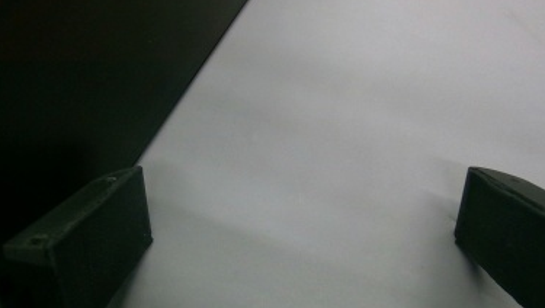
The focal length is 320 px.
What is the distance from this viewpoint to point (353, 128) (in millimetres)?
111

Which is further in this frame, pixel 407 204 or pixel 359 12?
pixel 359 12

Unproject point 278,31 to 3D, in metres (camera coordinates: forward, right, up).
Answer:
(0.133, 0.002, 0.051)

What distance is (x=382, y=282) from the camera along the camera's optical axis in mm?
85

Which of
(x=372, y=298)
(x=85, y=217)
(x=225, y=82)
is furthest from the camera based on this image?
(x=225, y=82)

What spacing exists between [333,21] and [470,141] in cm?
7.2

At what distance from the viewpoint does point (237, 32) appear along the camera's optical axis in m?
0.133

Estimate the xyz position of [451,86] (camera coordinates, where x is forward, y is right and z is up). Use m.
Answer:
(0.117, 0.067, 0.025)

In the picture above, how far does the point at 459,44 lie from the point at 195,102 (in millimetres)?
108

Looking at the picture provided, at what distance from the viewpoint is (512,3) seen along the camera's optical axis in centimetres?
13.6

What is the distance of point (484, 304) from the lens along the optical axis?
0.257 ft

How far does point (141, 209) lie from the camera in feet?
0.262

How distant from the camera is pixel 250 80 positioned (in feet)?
0.398

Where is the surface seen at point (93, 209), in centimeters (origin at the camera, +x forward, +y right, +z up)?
(6.1, -3.5, -1.1)

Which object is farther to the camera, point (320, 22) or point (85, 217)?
point (320, 22)

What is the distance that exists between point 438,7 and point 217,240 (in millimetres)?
133

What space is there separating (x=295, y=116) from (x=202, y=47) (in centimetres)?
4.5

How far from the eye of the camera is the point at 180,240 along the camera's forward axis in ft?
0.281

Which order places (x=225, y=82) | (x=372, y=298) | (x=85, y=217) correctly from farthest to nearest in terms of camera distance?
1. (x=225, y=82)
2. (x=372, y=298)
3. (x=85, y=217)

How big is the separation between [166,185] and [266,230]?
0.033 meters

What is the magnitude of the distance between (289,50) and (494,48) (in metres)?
0.082

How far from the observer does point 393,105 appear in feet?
0.375

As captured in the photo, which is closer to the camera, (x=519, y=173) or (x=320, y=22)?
(x=519, y=173)
